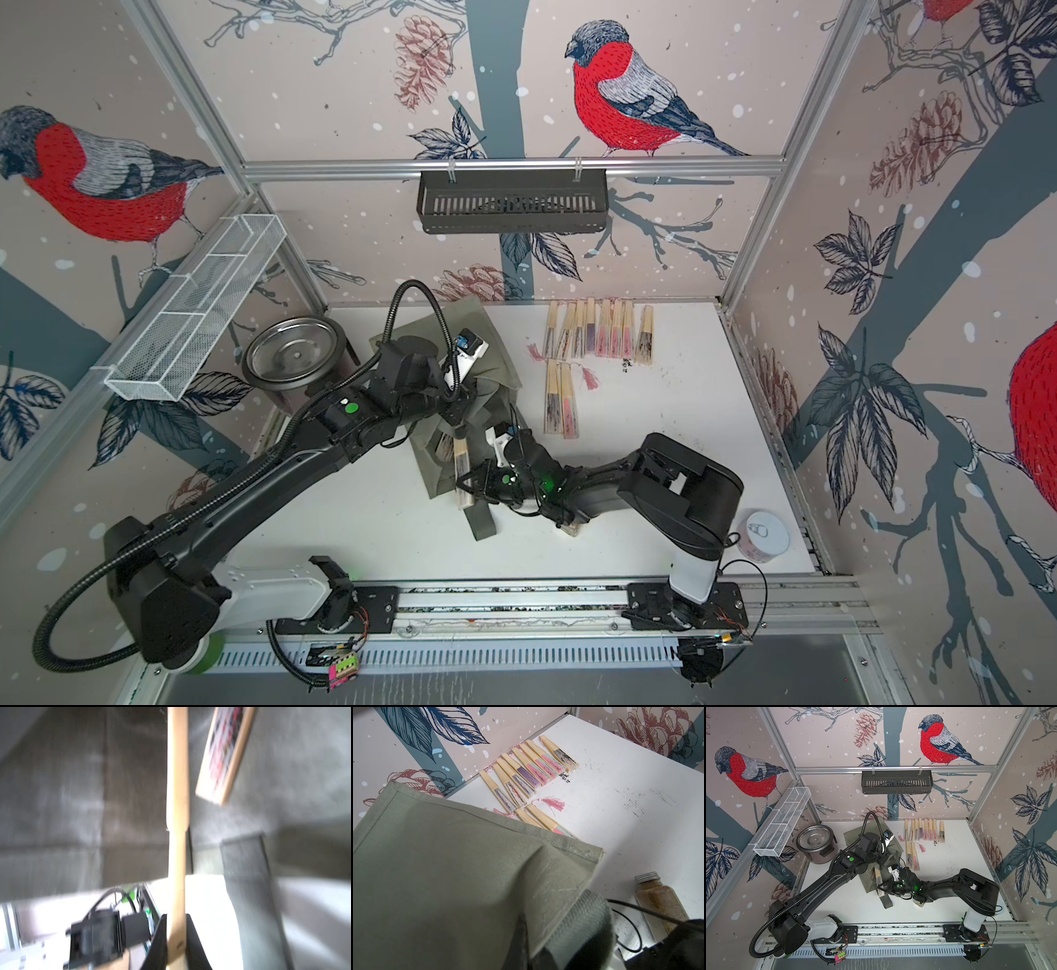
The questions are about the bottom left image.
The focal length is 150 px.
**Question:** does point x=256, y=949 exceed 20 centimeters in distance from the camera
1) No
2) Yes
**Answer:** 1

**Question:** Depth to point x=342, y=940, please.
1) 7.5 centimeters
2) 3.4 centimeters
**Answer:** 1

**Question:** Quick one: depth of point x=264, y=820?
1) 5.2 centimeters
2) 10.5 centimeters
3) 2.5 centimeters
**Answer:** 2

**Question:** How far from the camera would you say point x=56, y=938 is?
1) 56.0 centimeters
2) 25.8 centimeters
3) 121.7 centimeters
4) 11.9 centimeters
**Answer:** 2

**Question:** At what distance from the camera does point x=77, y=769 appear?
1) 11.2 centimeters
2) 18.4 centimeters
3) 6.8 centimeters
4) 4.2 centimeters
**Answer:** 1

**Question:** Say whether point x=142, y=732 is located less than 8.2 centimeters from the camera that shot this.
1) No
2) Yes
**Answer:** 1

